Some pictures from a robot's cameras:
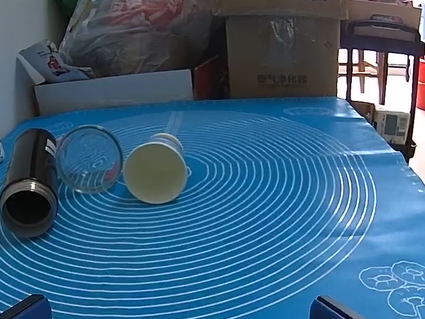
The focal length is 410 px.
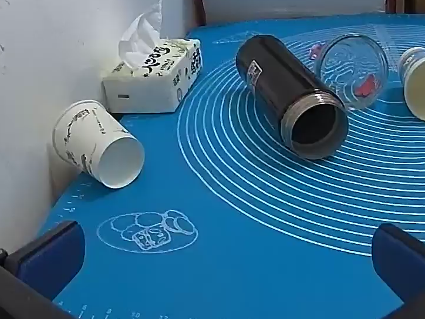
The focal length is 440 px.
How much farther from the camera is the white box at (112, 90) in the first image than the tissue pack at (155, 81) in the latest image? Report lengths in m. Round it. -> 0.30 m
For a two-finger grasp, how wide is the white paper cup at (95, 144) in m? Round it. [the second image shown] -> About 0.06 m
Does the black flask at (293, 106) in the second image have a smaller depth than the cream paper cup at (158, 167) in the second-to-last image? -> Yes
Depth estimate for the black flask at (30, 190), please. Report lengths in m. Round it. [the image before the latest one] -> About 0.37 m
